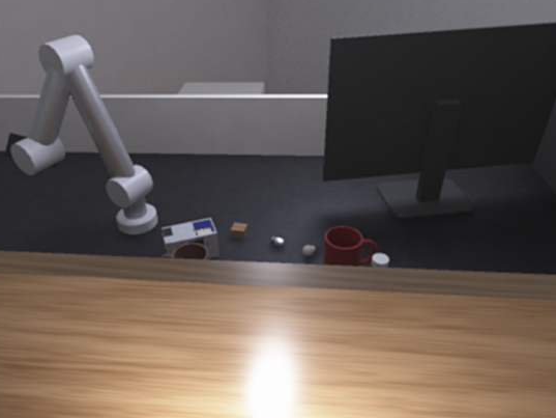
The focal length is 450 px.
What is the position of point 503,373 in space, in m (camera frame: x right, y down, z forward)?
(0.137, 0.100, 0.278)

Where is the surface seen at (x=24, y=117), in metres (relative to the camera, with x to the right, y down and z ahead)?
(-0.849, -0.306, 1.450)

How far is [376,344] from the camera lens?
272mm

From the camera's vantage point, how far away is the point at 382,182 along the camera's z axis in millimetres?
1321

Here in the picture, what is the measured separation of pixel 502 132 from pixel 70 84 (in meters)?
1.045

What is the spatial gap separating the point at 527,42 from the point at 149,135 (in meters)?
1.078

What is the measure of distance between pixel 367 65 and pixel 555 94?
491mm

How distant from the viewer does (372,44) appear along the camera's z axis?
3.225 feet

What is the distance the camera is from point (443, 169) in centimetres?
116.5

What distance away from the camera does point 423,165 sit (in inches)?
45.85

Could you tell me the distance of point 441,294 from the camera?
0.806ft

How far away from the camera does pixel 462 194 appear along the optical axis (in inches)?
48.94

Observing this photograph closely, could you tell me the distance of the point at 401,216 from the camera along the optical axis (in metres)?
1.163

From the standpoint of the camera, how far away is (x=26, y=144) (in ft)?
3.123

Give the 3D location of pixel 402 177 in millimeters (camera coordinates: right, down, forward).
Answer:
(365, -92, 1340)

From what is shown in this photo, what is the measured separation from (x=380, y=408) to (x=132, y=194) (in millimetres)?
873

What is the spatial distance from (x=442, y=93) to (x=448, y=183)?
1.014 feet
